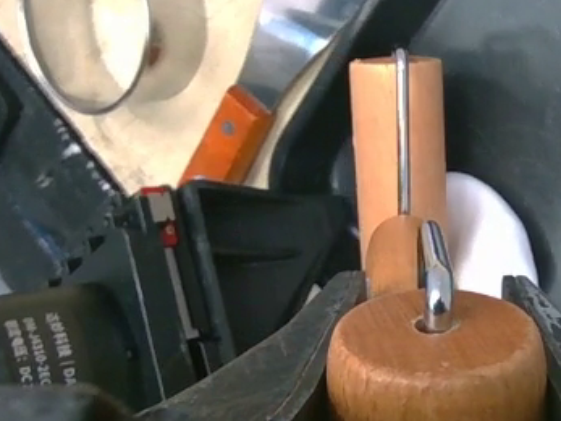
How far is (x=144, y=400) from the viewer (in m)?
0.214

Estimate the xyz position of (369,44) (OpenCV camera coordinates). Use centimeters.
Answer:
(3.3, -6.1, 25.6)

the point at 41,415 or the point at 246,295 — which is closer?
the point at 41,415

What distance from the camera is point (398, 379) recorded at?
8.6cm

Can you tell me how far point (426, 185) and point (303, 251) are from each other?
0.068m

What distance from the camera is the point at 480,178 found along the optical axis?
9.97 inches

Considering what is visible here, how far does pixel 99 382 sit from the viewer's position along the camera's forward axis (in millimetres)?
207

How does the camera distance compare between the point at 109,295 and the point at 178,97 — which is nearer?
the point at 109,295

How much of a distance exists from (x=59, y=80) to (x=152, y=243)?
0.163 metres

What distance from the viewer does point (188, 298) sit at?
22.3cm

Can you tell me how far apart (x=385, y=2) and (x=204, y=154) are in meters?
0.113

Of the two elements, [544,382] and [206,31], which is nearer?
[544,382]

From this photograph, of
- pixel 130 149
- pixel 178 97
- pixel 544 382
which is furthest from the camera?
pixel 130 149

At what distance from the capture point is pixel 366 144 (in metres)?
0.221

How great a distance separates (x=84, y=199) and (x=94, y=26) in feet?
0.294

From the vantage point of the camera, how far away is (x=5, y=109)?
0.409 meters

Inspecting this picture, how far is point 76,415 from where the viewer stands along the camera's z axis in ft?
0.129

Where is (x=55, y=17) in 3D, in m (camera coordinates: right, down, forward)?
(-0.103, -0.091, 0.358)

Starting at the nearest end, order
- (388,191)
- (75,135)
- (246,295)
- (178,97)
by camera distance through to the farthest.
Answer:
(388,191)
(246,295)
(178,97)
(75,135)

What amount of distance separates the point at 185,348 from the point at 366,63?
9.9cm

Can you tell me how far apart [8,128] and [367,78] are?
0.263 m

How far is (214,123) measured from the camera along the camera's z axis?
0.314 meters

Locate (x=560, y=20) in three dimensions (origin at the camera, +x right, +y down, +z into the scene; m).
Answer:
(0.093, -0.064, 0.221)
